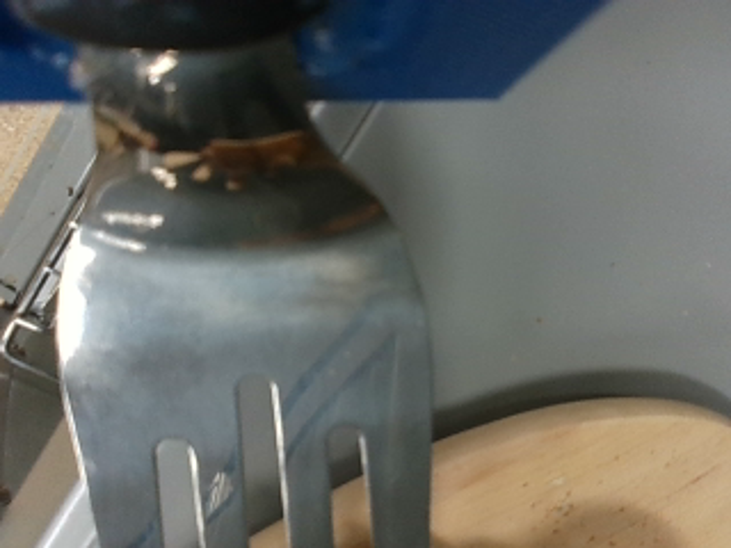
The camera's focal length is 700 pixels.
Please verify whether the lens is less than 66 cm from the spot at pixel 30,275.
Yes

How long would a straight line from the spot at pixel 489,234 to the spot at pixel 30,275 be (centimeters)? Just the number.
22.0

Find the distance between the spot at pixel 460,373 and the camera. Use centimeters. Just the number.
15.4

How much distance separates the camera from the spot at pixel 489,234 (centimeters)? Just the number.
14.6

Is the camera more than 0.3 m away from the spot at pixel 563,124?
No

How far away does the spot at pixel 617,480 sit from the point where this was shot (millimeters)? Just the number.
150

